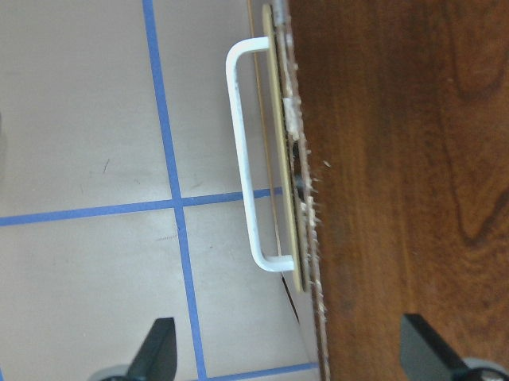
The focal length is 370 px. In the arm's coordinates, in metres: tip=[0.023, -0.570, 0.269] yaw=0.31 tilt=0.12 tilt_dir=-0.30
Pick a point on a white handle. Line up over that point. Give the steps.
White handle: pixel (271, 263)
Going straight down, the gripper lands at: (258, 240)
Error right in the image ≈ 0.009 m
Error up in the image ≈ -0.018 m
Image right, in the arm's axes = (cos(yaw), sin(yaw)) = (cos(0.31), sin(0.31)) = (0.952, 0.305)
Image up, in the arm's axes = (-sin(yaw), cos(yaw)) = (-0.305, 0.952)
Move = error right * image right + error up * image up = 0.009 * (0.952, 0.305) + (-0.018) * (-0.305, 0.952) = (0.014, -0.014) m
New position = tip + move = (0.023, -0.570) + (0.014, -0.014) = (0.037, -0.584) m
Length of the move = sqrt(0.014^2 + (-0.014)^2) = 0.01980 m
Lined up to begin with (within 0.02 m)? 0.01980 < 0.02, so yes
